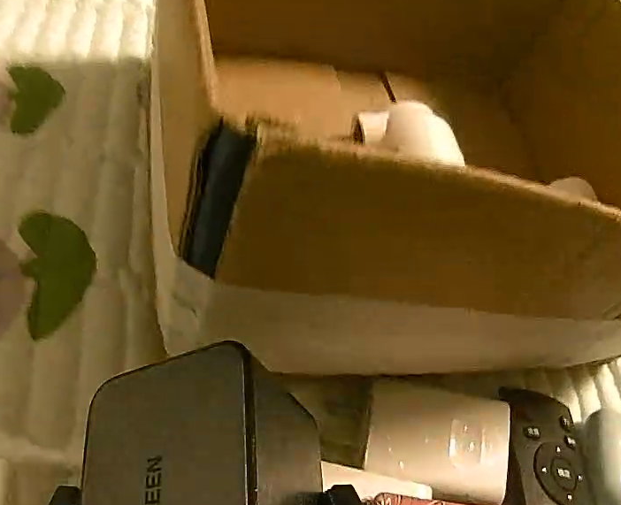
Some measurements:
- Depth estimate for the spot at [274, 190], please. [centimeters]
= 9.0
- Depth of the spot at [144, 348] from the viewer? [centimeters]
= 16.9
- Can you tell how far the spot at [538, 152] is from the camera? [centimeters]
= 29.4
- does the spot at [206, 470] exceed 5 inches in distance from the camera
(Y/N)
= N
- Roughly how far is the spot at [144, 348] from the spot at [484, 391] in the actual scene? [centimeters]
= 12.5
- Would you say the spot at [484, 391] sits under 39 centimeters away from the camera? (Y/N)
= Y
